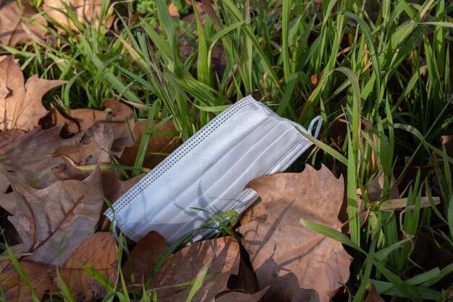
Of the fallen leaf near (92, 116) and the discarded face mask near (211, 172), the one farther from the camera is the fallen leaf.
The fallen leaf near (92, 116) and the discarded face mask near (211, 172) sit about 21 centimetres from each other.
